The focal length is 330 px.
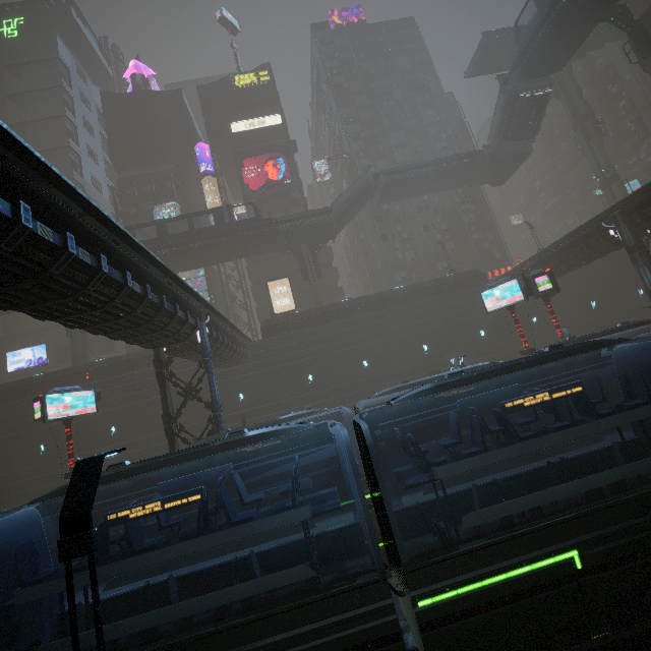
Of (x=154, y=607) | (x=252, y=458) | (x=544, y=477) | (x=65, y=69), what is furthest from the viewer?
(x=65, y=69)

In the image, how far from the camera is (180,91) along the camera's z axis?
4969cm

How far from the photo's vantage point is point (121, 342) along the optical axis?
4759 centimetres

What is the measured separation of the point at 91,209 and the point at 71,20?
81.1 m

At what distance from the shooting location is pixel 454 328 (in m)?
32.3

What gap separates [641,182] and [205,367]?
6512 centimetres

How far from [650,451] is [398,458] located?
28.9 ft

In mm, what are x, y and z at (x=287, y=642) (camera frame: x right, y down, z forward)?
(-680, 5647, 5801)

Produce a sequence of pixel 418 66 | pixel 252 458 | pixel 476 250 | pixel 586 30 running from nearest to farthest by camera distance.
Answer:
pixel 252 458
pixel 586 30
pixel 476 250
pixel 418 66

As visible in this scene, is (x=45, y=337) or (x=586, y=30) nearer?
(x=586, y=30)

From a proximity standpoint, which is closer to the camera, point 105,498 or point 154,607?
point 154,607

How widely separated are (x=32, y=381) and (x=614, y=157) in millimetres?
90535

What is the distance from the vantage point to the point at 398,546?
6.13 meters

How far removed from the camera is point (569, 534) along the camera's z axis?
6312mm

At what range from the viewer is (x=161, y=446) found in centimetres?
2916

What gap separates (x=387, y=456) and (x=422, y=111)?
5304cm

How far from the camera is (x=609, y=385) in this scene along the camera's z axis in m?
16.2

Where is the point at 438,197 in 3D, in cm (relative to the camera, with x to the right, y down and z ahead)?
(1676, -1886, 4809)

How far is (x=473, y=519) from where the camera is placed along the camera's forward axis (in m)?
6.49

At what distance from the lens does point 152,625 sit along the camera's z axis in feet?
19.5

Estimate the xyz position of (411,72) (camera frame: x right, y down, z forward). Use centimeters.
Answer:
(1409, -4142, 5334)

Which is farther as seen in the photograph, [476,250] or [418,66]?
[418,66]

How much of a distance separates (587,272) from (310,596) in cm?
4080
